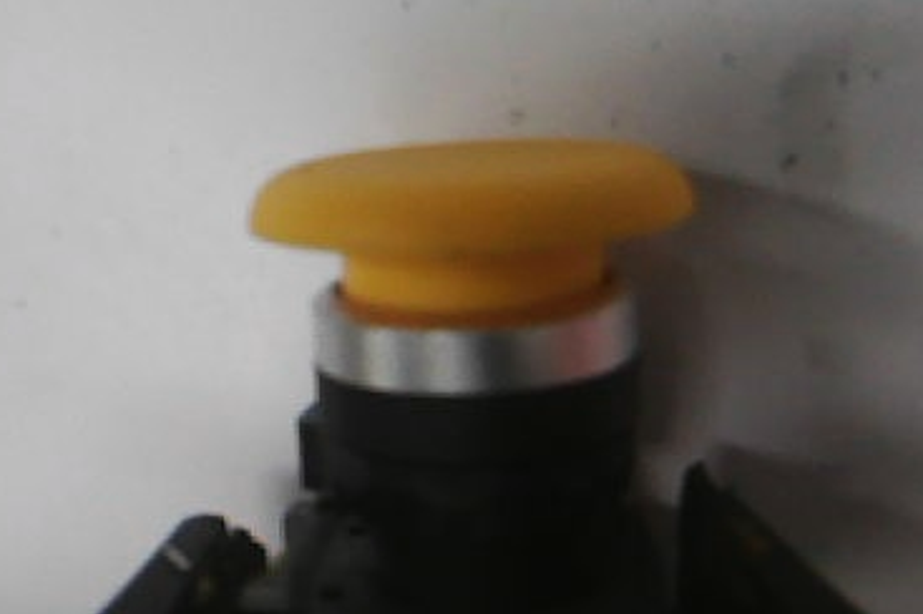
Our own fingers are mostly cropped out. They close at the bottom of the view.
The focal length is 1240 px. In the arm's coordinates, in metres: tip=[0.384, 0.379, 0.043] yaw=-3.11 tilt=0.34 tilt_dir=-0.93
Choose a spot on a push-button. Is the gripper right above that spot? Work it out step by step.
Push-button: pixel (471, 421)
Spot straight below the gripper: (474, 605)
Offset right in the image ≈ 0.004 m
Offset up in the image ≈ 0.020 m
Image right, in the arm's axes = (cos(yaw), sin(yaw)) = (cos(-3.11), sin(-3.11)) = (-1.000, -0.032)
Image up, in the arm's axes = (-sin(yaw), cos(yaw)) = (0.032, -1.000)
Move = offset right · image right + offset up · image up = 0.004 · (-1.000, -0.032) + 0.020 · (0.032, -1.000) = (-0.003, -0.020) m
New position = tip + move = (0.384, 0.379) + (-0.003, -0.020) = (0.381, 0.359) m
Distance to move = √((-0.003)² + (-0.020)²) = 0.02022 m
Lined up (within 0.02 m)? 0.02022 ≥ 0.02, so no
